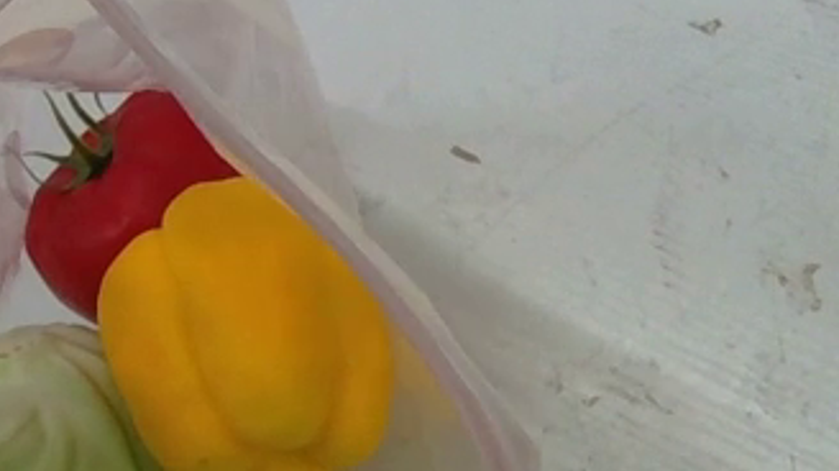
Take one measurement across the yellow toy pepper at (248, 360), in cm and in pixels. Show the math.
Actual size ≈ 8.5 cm
Endpoints: (134, 239), (348, 465)
Size in pixels = √((348 - 134)² + (465 - 239)²) = 311 px
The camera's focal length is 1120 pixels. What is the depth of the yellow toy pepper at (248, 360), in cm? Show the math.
Depth = focal length × actual size / size in pixels = 1120 × 8.5 / 311 = 30.6 cm
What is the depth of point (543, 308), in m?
0.366
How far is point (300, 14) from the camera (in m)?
0.422
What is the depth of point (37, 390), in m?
0.320
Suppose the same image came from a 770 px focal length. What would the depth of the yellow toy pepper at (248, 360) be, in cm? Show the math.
Depth = focal length × actual size / size in pixels = 770 × 8.5 / 311 = 21.0 cm
